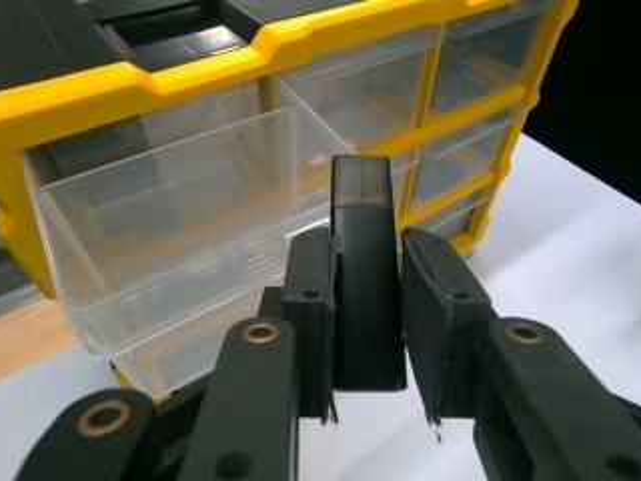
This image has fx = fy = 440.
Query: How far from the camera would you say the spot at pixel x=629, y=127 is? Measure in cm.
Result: About 97.7 cm.
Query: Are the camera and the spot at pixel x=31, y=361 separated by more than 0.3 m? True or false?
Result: true
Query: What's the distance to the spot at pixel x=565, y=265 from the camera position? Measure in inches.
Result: The depth is 20.2 in.
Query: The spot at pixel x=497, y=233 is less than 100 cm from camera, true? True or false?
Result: true
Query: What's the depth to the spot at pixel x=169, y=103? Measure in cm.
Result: The camera is 19.1 cm from the spot at pixel x=169, y=103.
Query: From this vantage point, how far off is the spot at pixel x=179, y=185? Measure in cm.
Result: That's 19.9 cm.
